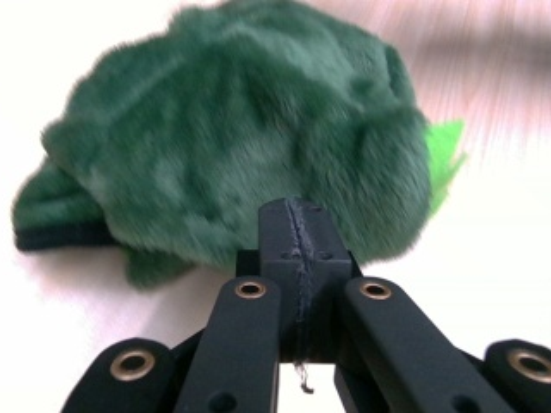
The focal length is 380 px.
Estimate depth: the point at [45, 214]. I need it in centimetres.

Around 13.5 cm

Tell me the distance between the camera and the plush toy near [236, 140]. I need it in centimetres.

Around 12.7 cm

From this vantage point, how far off is the point at [307, 253] (centimetres)?

Around 7.9 cm

Taking 23 cm as the threshold, is the point at [38, 369] beyond it from the camera? Reply YES or NO.

NO

Could you tell me how far apart the plush toy near [236, 140] and the point at [233, 303] really are (centimetres)?

Around 7.3 cm

